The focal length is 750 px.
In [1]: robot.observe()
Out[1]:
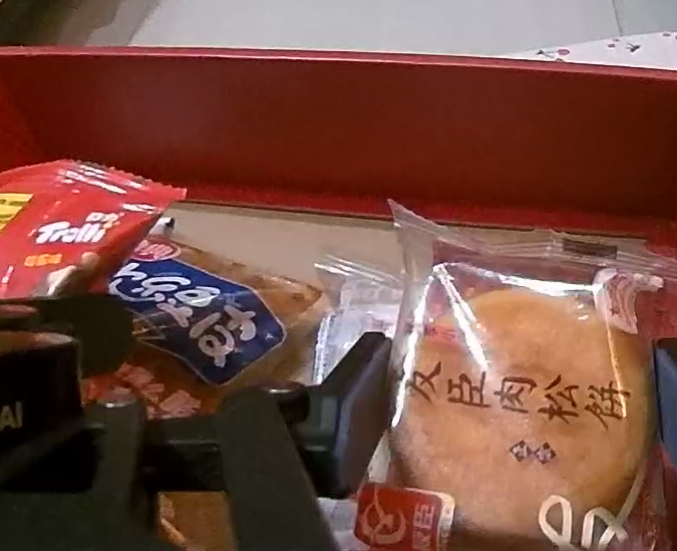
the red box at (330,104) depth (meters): 0.246
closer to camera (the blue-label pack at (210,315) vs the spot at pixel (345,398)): spot at pixel (345,398)
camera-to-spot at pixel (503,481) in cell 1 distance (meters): 0.123
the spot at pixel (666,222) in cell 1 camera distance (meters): 0.245
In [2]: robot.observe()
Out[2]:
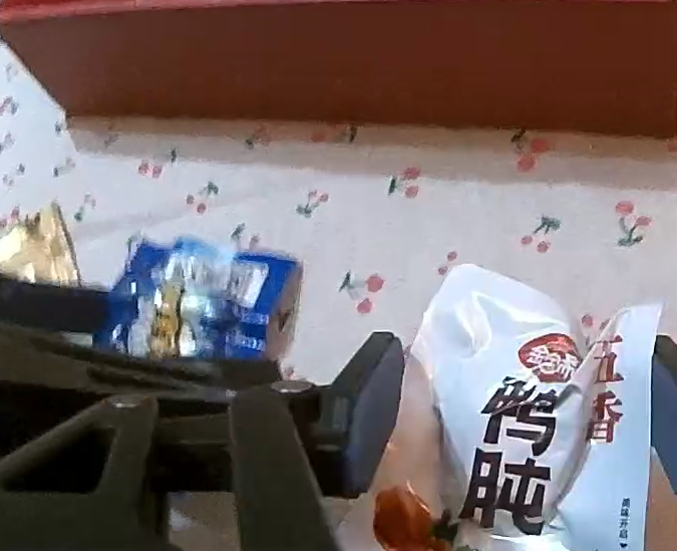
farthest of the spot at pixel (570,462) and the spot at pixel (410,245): spot at pixel (410,245)
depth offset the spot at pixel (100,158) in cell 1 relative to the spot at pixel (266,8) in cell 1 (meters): -0.582
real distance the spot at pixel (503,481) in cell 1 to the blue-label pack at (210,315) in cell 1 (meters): 0.128
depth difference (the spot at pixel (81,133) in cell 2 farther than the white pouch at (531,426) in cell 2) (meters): 0.208
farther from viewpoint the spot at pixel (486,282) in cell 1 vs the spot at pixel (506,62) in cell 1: spot at pixel (506,62) in cell 1
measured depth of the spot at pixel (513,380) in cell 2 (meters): 0.138
